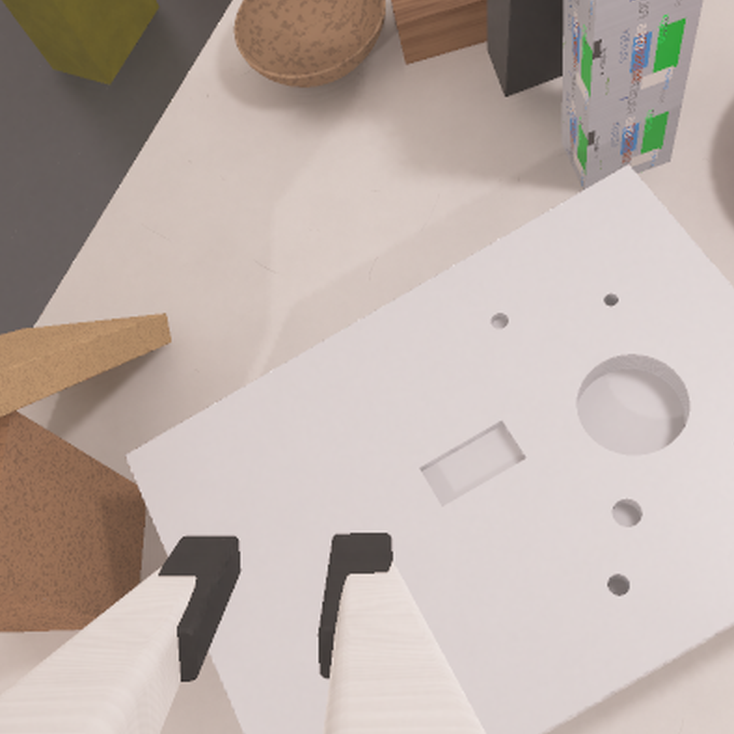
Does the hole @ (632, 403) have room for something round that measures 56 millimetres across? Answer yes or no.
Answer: No
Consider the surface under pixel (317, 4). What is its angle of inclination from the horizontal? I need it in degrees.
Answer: 43°
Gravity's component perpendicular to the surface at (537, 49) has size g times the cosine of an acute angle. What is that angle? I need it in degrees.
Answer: 76°
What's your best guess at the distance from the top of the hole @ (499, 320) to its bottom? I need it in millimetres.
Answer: 5 millimetres
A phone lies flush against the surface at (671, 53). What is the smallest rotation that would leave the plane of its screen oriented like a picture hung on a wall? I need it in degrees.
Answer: 0°
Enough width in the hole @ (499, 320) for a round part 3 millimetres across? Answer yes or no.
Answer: Yes
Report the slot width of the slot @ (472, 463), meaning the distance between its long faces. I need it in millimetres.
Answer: 16 millimetres
